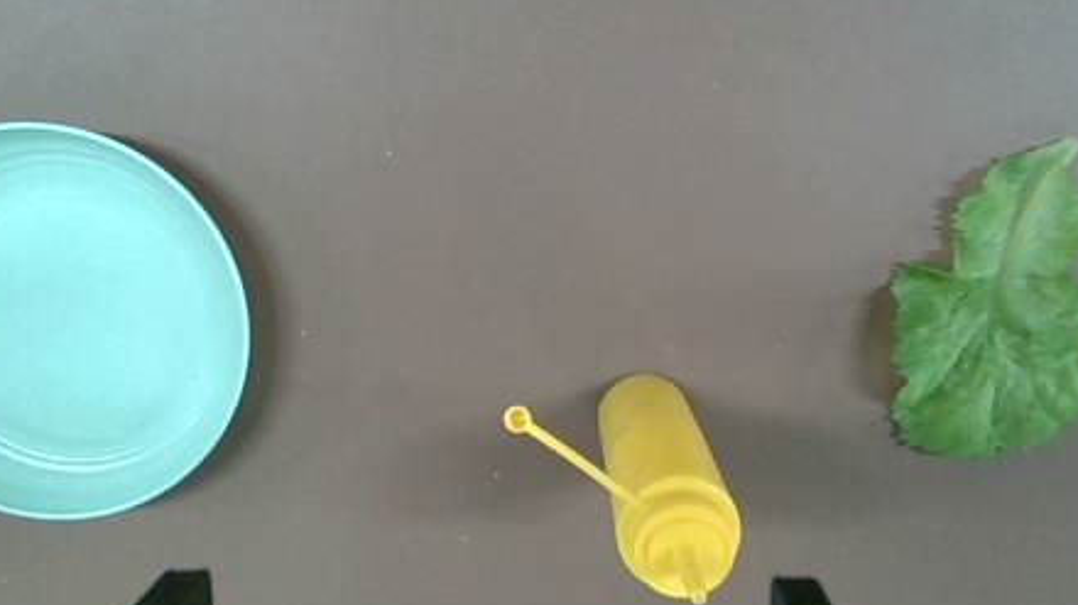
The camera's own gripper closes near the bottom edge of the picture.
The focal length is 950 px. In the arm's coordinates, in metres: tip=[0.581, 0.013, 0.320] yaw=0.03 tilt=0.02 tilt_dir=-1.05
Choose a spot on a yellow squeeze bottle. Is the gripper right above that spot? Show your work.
Yellow squeeze bottle: at (679, 520)
Where the gripper would land: (529, 287)
Gap right in the picture ~ 0.056 m
Gap up in the picture ~ -0.064 m
Picture right, in the arm's axes = (cos(yaw), sin(yaw)) = (cos(0.03), sin(0.03)) = (1.000, 0.030)
Picture up, in the arm's axes = (-sin(yaw), cos(yaw)) = (-0.030, 1.000)
Move = gap right * picture right + gap up * picture up = 0.056 * (1.000, 0.030) + (-0.064) * (-0.030, 1.000) = (0.058, -0.062) m
New position = tip + move = (0.581, 0.013) + (0.058, -0.062) = (0.639, -0.049) m
Length of the move = sqrt(0.058**2 + (-0.062)**2) = 0.085 m
Lined up (within 0.02 m)? 0.085 >= 0.02, so no
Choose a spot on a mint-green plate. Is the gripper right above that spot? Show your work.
Mint-green plate: at (47, 324)
Where the gripper would land: (529, 287)
Gap right in the picture ~ -0.245 m
Gap up in the picture ~ -0.016 m
Picture right, in the arm's axes = (cos(yaw), sin(yaw)) = (cos(0.03), sin(0.03)) = (1.000, 0.030)
Picture up, in the arm's axes = (-sin(yaw), cos(yaw)) = (-0.030, 1.000)
Move = gap right * picture right + gap up * picture up = -0.245 * (1.000, 0.030) + (-0.016) * (-0.030, 1.000) = (-0.245, -0.023) m
New position = tip + move = (0.581, 0.013) + (-0.245, -0.023) = (0.336, -0.010) m
Length of the move = sqrt((-0.245)**2 + (-0.023)**2) = 0.246 m
Lined up (within 0.02 m)? 0.246 >= 0.02, so no
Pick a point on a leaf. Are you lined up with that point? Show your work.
Leaf: at (1000, 334)
Where the gripper would land: (529, 287)
Gap right in the picture ~ 0.237 m
Gap up in the picture ~ -0.025 m
Picture right, in the arm's axes = (cos(yaw), sin(yaw)) = (cos(0.03), sin(0.03)) = (1.000, 0.030)
Picture up, in the arm's axes = (-sin(yaw), cos(yaw)) = (-0.030, 1.000)
Move = gap right * picture right + gap up * picture up = 0.237 * (1.000, 0.030) + (-0.025) * (-0.030, 1.000) = (0.238, -0.018) m
New position = tip + move = (0.581, 0.013) + (0.238, -0.018) = (0.819, -0.005) m
Length of the move = sqrt(0.238**2 + (-0.018)**2) = 0.239 m
Lined up (within 0.02 m)? 0.239 >= 0.02, so no
